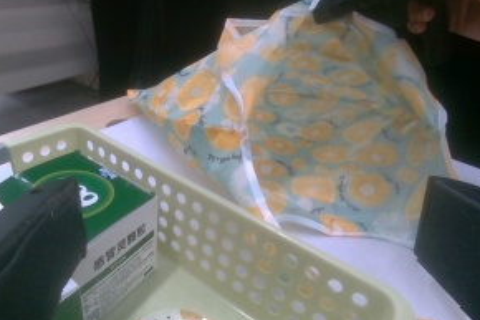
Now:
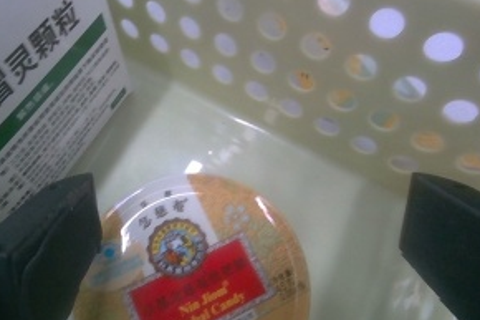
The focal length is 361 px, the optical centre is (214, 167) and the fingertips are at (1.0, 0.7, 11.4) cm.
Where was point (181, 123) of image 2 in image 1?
[179, 289]
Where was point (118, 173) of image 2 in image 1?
[143, 307]
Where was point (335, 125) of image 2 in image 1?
[258, 296]
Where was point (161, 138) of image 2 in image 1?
[167, 295]
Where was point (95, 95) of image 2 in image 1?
[140, 266]
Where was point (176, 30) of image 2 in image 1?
[185, 240]
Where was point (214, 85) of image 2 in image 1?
[200, 270]
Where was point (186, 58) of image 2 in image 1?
[188, 255]
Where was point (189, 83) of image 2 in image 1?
[187, 268]
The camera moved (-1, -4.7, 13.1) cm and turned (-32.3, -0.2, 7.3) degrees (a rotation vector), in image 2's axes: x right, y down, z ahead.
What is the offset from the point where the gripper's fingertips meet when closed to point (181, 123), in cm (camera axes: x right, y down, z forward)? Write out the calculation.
Same point in image 1: (179, 289)
Lens distortion: small
Corrected for the turn = (179, 289) rotated by (32.3, 0.2, -7.3) degrees = (184, 83)
Parallax in y = 83 - 123 = -40 px
Pixels from centre = 83 - 167 = -84 px
Depth = (focal length · move down - pixels from centre · move ahead) / parallax = (361 · (-4.7) - (-84) · 13.1) / (-40) = (-1696.7 - (-1100.4)) / (-40) = -596.3 / (-40) = 14.9 cm
Right of the camera = (x - centre x) · depth / focal length = (181 - 214) · 14.9 / 361 = -1.4 cm
Down from the camera = (y - centre y) · depth / focal length = (123 - 167) · 14.9 / 361 = -1.8 cm
From the fingertips = (right, down, depth) - fingertips = (-1.4, -1.8, 14.9) - (1.0, 0.7, 11.4) = (-2.4, -2.5, 3.5) cm
Between the fingers? no
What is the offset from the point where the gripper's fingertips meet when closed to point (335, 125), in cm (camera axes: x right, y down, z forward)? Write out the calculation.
Same point in image 1: (258, 296)
Lens distortion: small
Corrected for the turn = (258, 296) rotated by (32.3, 0.2, -7.3) degrees = (260, 80)
Parallax in x = 260 - 335 = -75 px
Pixels from centre = 260 - 214 = 46 px
Depth = (focal length · move right - pixels from centre · move ahead) / parallax = (361 · (-1) - 46 · 13.1) / (-75) = (-361 - 602.6) / (-75) = -963.6 / (-75) = 12.8 cm
Right of the camera = (x - centre x) · depth / focal length = (335 - 214) · 12.8 / 361 = 4.3 cm
Down from the camera = (y - centre y) · depth / focal length = (125 - 167) · 12.8 / 361 = -1.5 cm
From the fingertips = (right, down, depth) - fingertips = (4.3, -1.5, 12.8) - (1.0, 0.7, 11.4) = (3.3, -2.2, 1.4) cm
Between the fingers? no
